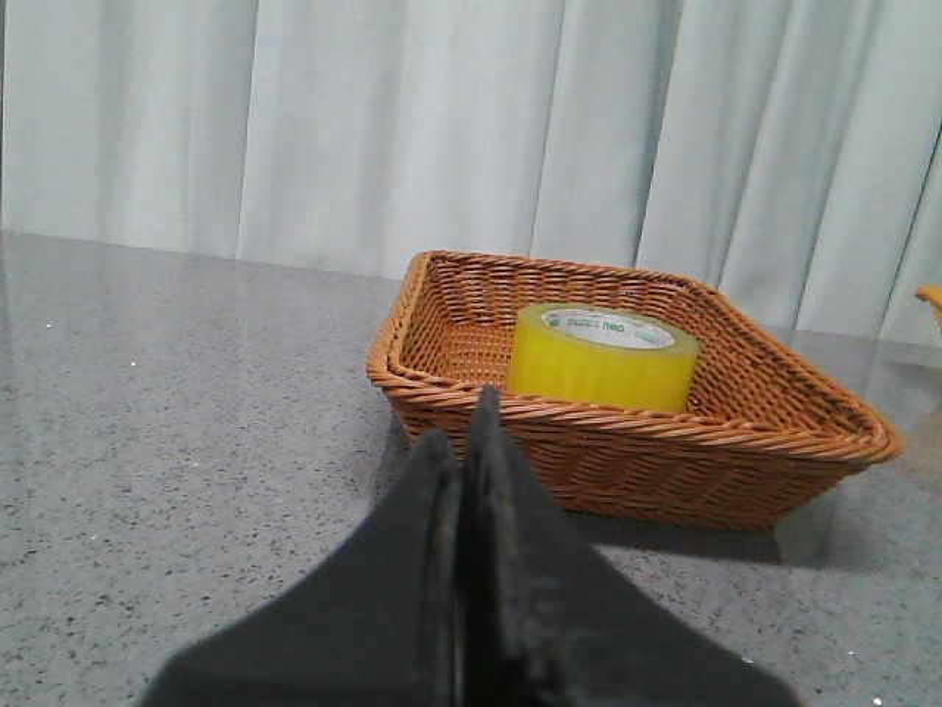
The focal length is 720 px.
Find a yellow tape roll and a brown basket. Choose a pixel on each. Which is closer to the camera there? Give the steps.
Yellow tape roll: at (577, 352), depth: about 39.8 cm
Brown basket: at (770, 433), depth: about 30.1 cm
Depths: 30.1 < 39.8
Closer: brown basket
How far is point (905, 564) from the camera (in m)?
0.344
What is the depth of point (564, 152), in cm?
75.0
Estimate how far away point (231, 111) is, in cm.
73.9
